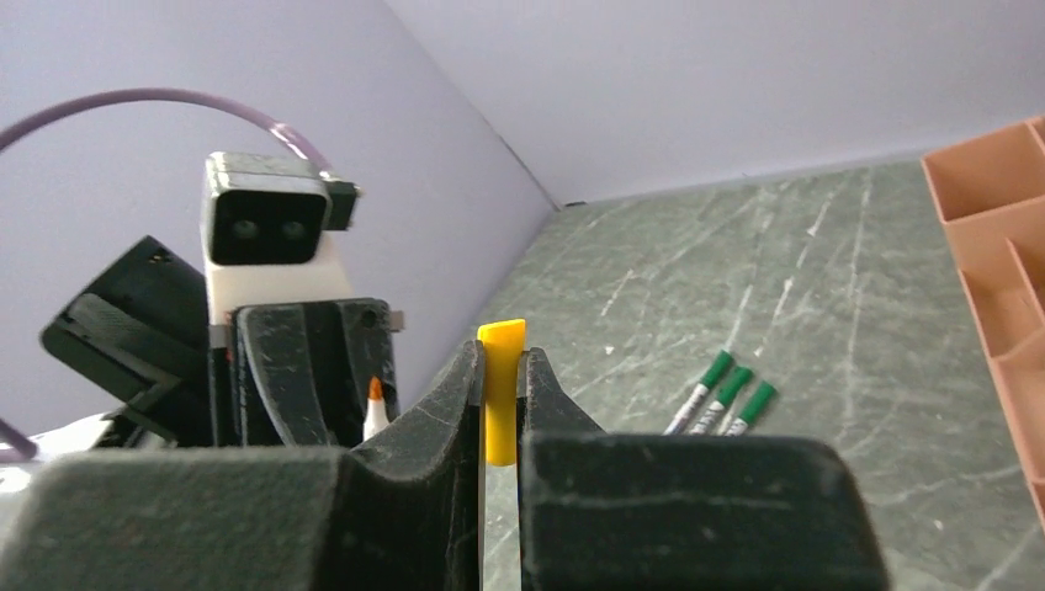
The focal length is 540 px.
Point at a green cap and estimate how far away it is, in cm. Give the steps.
Position in the image: (720, 366)
Endpoints: (705, 385), (729, 354)
Size in pixels = √((729 - 705)² + (385 - 354)²) = 39 px
Actual size ≈ 3.8 cm
Distance from the camera = focal length · actual size / size in pixels = 540 · 3.8 / 39 = 52.6 cm
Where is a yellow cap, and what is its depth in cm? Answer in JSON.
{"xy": [502, 335], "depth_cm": 13.9}
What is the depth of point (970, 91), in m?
0.479
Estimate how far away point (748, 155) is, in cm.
68.1
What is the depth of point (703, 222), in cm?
68.4
